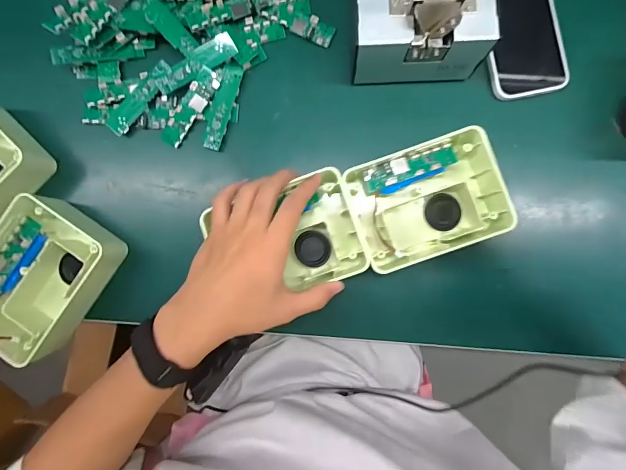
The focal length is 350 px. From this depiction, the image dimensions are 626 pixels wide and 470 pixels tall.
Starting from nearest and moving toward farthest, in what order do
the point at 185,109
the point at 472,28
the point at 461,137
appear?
1. the point at 472,28
2. the point at 461,137
3. the point at 185,109

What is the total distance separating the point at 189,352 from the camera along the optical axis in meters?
0.290

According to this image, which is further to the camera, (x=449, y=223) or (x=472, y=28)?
(x=449, y=223)

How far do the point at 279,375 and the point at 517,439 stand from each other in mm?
296

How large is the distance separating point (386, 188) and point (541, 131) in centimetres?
17.8

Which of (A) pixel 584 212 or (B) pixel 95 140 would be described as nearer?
(A) pixel 584 212

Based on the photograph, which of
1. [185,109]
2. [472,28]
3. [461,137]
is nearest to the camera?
[472,28]

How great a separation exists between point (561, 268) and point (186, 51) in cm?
45.8

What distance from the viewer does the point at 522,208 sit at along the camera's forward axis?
37.2cm

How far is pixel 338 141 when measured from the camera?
1.270 feet

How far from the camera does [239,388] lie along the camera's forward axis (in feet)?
1.434

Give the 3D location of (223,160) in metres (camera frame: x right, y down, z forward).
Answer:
(-0.098, -0.083, 0.390)

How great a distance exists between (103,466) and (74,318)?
14.0cm

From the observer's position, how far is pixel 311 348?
451mm

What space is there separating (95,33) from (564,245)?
535 mm

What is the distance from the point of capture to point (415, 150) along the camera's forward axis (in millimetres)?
342

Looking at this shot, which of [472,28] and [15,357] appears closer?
[472,28]

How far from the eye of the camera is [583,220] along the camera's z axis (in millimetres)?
364

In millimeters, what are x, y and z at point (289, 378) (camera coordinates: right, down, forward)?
(-27, 170, 433)

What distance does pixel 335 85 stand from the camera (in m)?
0.382

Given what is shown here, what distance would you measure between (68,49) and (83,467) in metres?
0.406

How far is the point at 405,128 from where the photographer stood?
38.2 cm

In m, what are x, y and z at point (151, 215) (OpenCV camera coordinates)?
(-0.182, -0.023, 0.404)
